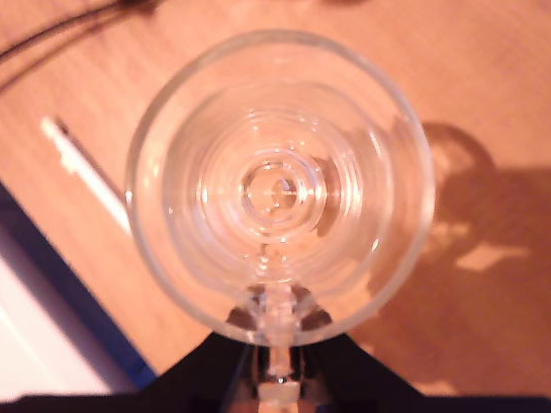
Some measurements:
Less than 10cm from the camera: is that where the point at (58, 319) is? Return a boolean.
Answer:
False
Less than 50cm from the camera: is that where the point at (528, 299) is? Return a boolean.
Answer:
True
Less than 10cm from the camera: is that where the point at (325, 29) is? Return a boolean.
Answer:
False
Less than 60cm from the camera: is that where the point at (58, 1) is? Return a boolean.
Answer:
True
